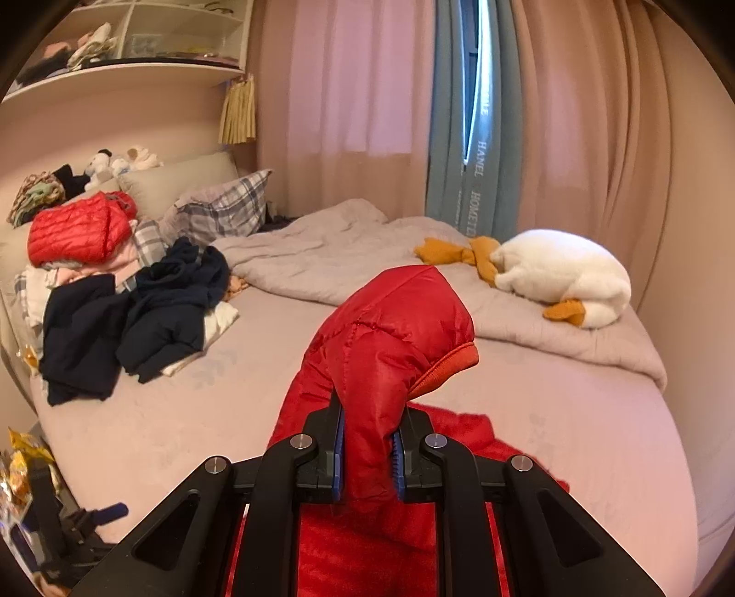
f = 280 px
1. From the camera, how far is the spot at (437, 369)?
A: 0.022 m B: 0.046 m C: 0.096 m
C
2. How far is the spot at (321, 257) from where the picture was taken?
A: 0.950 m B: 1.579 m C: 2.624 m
A
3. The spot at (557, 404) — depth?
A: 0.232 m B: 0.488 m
B
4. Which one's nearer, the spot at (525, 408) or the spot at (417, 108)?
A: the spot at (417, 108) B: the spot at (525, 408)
B
